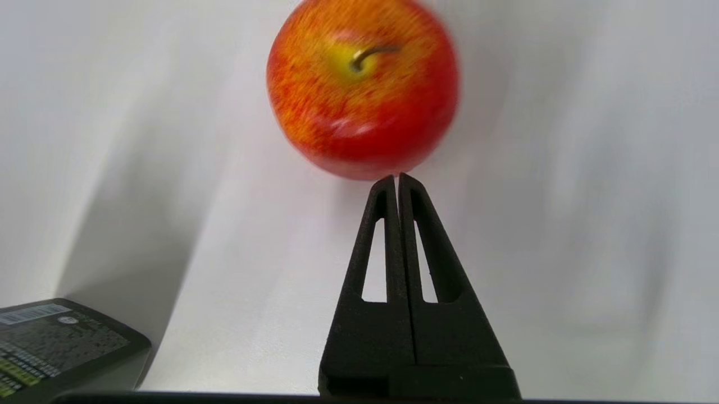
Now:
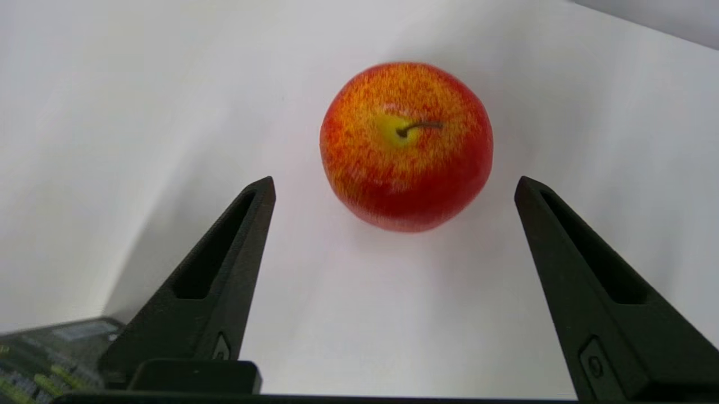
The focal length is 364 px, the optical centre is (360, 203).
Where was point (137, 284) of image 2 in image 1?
[89, 263]
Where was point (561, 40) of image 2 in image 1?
out of view
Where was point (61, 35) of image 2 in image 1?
out of view
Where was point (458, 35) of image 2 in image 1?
out of view
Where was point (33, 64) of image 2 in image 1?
out of view
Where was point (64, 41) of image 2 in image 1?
out of view
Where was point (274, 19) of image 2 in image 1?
out of view
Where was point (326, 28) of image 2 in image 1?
out of view
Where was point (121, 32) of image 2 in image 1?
out of view
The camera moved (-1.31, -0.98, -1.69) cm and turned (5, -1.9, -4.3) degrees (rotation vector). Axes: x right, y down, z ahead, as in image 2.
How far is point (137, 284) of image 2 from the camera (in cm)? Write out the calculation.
Match in image 1: (89, 263)
Lens distortion: small
Without the rotation = (89, 263) rotated by (-5, 1.9, 4.3) degrees = (98, 274)
Parallax in x = 98 - 137 = -39 px
Pixels from centre = 98 - 360 = -262 px
Depth = (focal length * move right - pixels from centre * move ahead) / parallax = (364 * (-1.31) - (-262) * (-1.69)) / (-39) = (-476.84 - 442.78) / (-39) = -919.62 / (-39) = 23.6 cm
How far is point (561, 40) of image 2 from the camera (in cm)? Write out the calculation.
Match in image 1: out of view, so can't triangulate
Depth: about 27.7 cm
